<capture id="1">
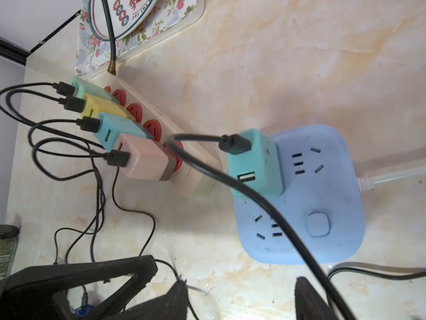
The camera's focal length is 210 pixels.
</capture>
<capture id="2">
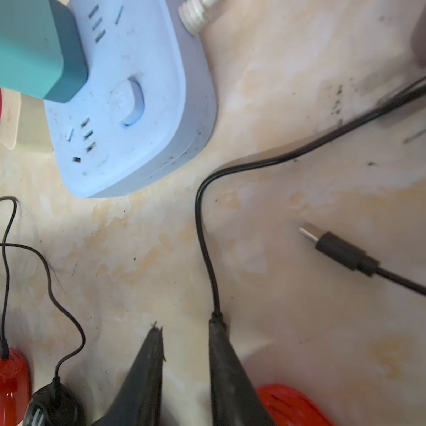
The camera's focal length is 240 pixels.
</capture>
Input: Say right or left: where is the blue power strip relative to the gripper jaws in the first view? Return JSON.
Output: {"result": "right"}
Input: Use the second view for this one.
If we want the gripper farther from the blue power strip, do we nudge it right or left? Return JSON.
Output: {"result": "right"}
